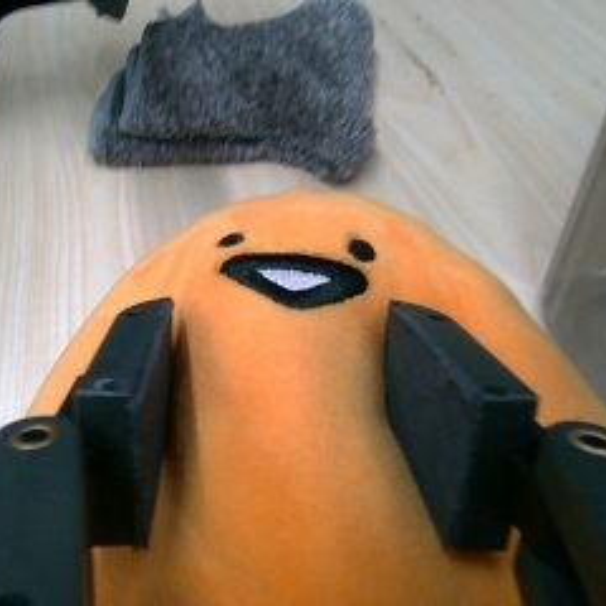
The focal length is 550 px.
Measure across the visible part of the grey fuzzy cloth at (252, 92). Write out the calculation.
Real span ≈ 14.0 cm
Edge pixels: (104, 92), (369, 92)
Apparent span = 369 - 104 = 265 px
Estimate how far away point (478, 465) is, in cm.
7.2
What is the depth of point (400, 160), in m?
0.269
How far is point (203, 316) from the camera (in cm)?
11.4
